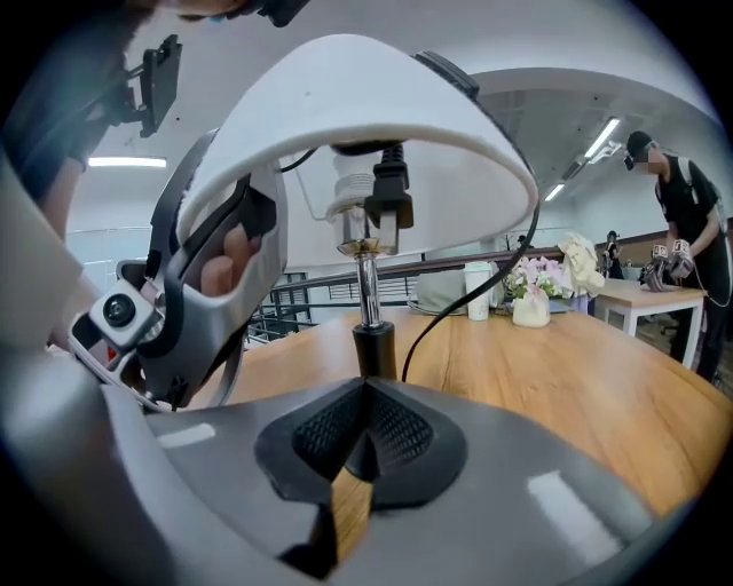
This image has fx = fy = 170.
From the viewpoint of this photo, the spot at (409, 325) is 57.1 cm away.
The depth at the spot at (404, 271) is 93.9 cm.
The spot at (513, 392) lies at roughly 17.5 cm from the camera.
